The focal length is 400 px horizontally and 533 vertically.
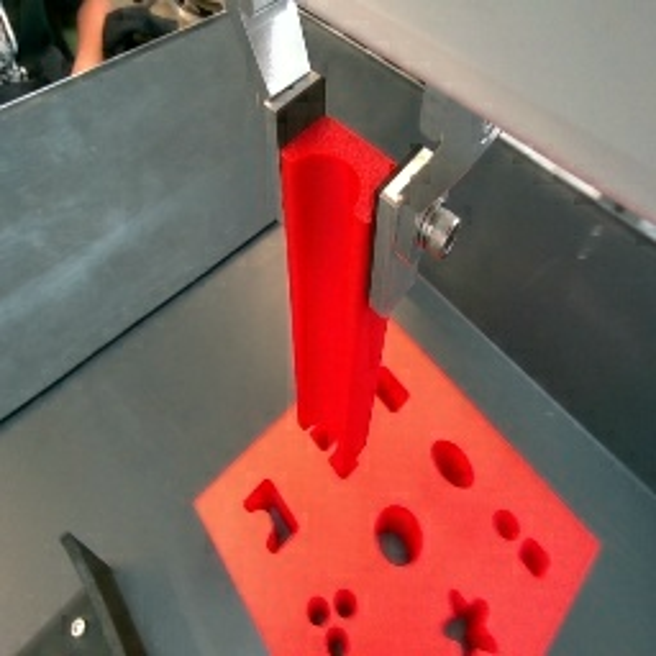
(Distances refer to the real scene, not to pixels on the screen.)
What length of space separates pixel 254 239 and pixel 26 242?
252 mm

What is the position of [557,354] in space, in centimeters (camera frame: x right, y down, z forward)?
(24.6, 2.1, 41.2)

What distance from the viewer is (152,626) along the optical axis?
12.73 inches

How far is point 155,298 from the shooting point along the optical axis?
47.3cm

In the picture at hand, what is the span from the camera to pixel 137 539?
0.35 meters

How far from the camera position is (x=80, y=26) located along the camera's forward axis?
836 mm

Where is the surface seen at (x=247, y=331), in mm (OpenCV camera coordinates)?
(-85, 4, 465)

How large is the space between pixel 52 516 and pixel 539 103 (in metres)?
0.44

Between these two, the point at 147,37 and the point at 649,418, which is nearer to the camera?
the point at 649,418

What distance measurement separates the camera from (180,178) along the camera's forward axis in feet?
1.60

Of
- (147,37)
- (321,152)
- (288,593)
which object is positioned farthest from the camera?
(147,37)

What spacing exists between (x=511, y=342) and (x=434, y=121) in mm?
392

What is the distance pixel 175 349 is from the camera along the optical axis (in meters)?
0.45

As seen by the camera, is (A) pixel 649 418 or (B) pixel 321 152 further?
(A) pixel 649 418

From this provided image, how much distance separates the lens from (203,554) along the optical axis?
1.148 feet

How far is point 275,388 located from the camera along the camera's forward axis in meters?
0.43

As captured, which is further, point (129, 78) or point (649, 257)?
point (129, 78)

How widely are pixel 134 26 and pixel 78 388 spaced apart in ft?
2.06

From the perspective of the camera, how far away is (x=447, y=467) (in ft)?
1.20

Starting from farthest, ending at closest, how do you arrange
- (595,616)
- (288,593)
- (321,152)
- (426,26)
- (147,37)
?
1. (147,37)
2. (595,616)
3. (288,593)
4. (321,152)
5. (426,26)

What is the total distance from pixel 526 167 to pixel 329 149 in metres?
0.33

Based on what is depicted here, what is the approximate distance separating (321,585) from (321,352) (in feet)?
0.58

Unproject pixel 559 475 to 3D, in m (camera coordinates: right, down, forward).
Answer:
(0.235, 0.109, 0.389)
